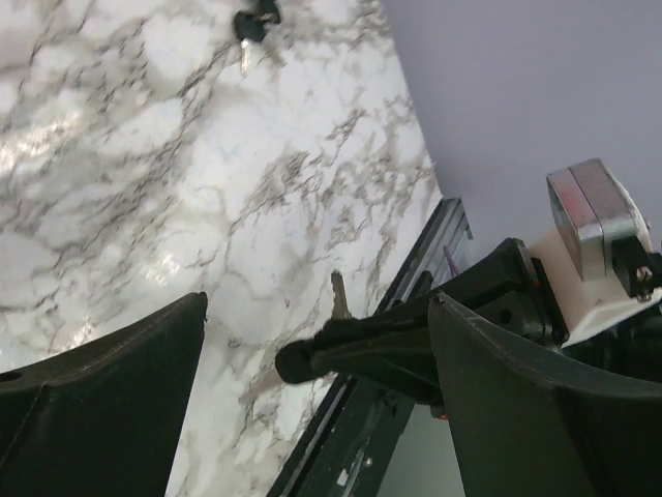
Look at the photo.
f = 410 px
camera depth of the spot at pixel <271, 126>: 14.7 in
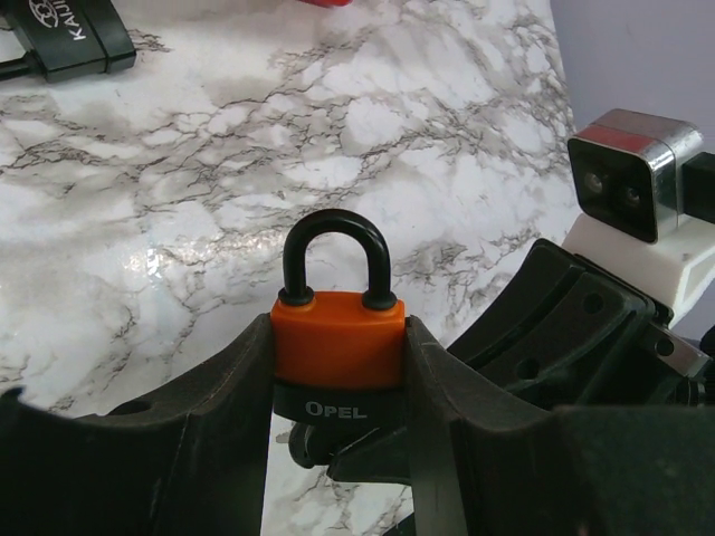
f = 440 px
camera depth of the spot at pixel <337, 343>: 5.2 in
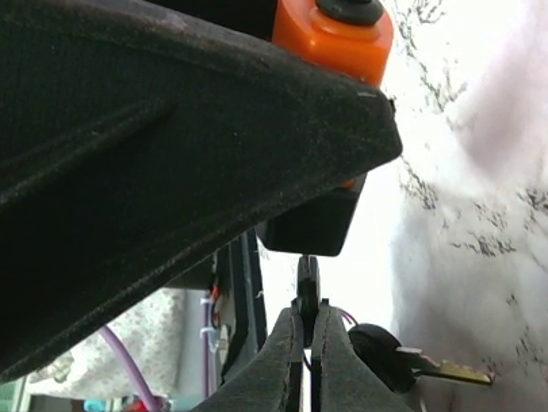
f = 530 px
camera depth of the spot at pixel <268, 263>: 12.6 in
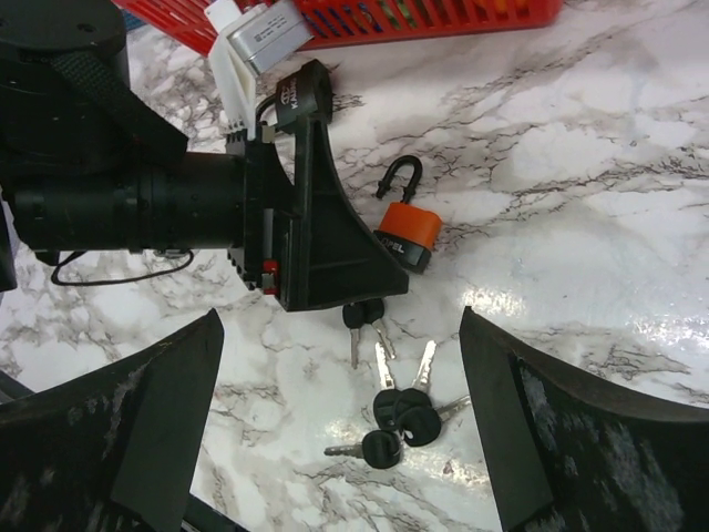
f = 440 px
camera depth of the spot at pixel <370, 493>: 12.2 in
